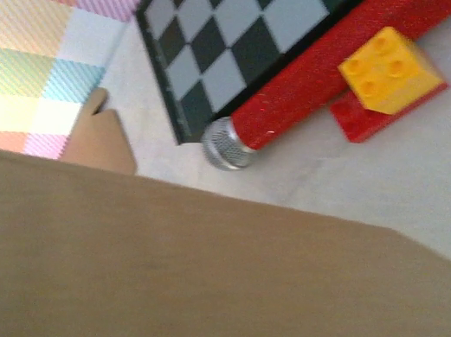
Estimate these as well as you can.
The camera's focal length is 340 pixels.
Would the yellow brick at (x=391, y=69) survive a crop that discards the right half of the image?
no
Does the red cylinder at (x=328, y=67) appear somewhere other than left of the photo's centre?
yes
